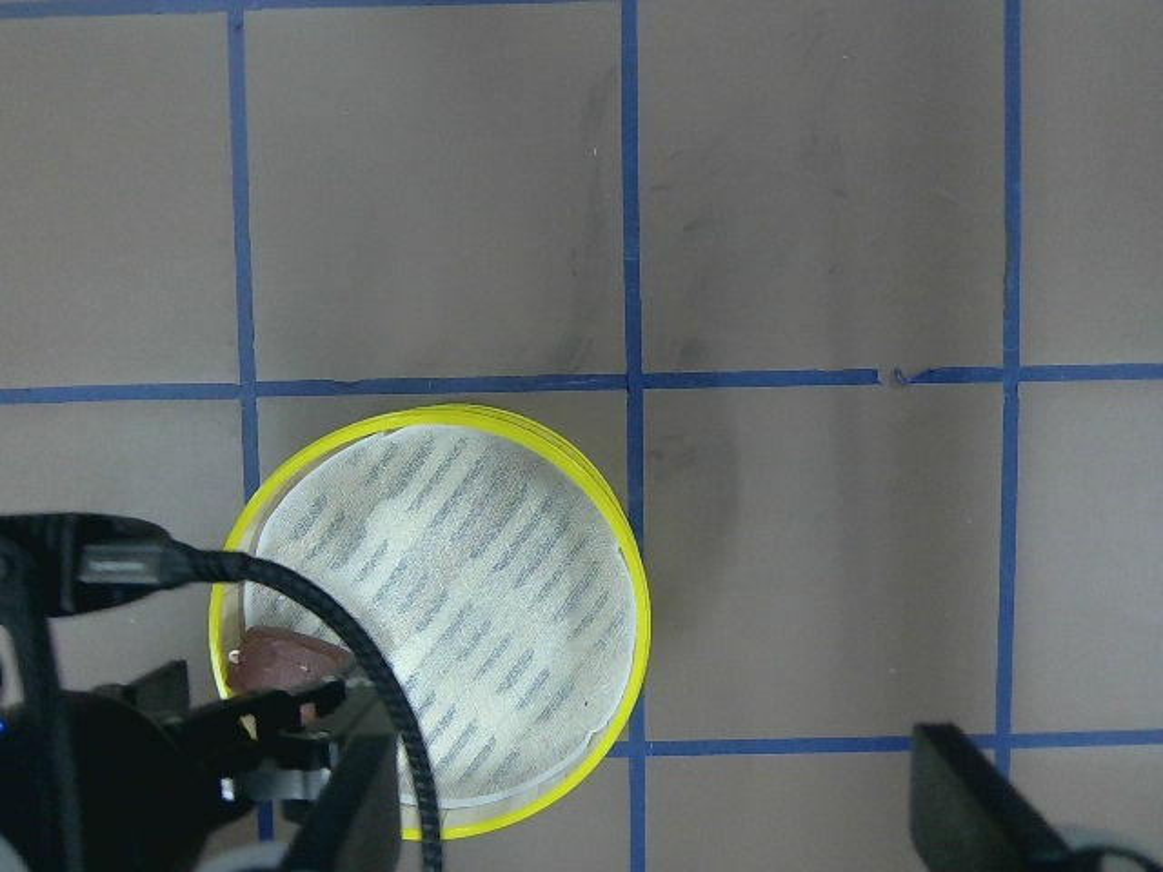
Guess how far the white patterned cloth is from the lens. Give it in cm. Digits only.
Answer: 45.2
